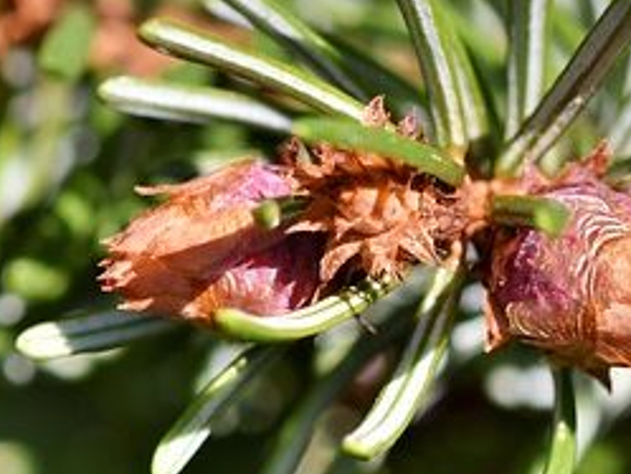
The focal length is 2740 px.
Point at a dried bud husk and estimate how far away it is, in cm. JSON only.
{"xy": [214, 249], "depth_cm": 13.5}
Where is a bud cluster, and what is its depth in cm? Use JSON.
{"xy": [401, 231], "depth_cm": 13.6}
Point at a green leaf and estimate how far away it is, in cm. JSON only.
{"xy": [424, 26], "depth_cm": 13.9}
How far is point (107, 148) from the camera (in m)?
0.163
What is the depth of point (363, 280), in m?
0.140
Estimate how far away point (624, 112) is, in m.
0.155
